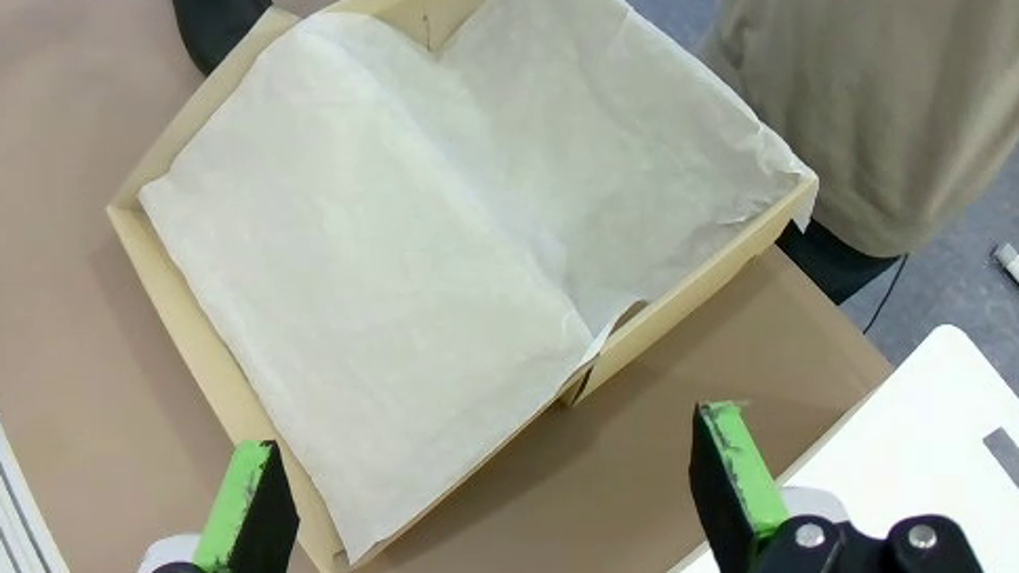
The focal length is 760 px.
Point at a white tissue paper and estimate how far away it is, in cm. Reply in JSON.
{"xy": [413, 232], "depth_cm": 47.7}
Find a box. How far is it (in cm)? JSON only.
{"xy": [426, 1], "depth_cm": 61.9}
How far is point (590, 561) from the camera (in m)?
0.467
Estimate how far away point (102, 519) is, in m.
0.457
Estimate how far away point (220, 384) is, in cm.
49.2
